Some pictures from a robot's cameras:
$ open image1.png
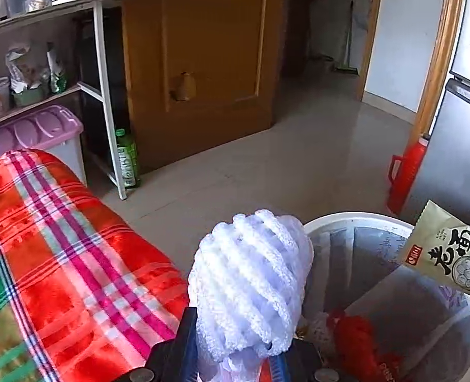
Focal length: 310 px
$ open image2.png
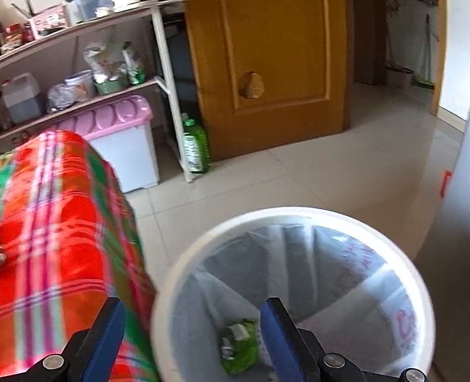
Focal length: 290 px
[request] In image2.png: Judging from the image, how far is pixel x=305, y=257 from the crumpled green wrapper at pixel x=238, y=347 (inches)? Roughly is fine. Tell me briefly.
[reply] roughly 5 inches
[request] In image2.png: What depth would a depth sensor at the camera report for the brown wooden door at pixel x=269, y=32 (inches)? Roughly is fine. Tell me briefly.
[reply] 43 inches or so.
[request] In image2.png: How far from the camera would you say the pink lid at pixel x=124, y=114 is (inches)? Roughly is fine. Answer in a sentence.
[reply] It's 41 inches away.
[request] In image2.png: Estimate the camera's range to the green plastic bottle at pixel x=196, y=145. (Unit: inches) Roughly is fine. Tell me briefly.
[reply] Roughly 46 inches from the viewpoint.
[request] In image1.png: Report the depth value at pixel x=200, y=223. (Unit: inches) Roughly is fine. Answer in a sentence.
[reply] That's 42 inches.
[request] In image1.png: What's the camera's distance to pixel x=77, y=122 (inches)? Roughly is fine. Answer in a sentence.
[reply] It's about 36 inches away.
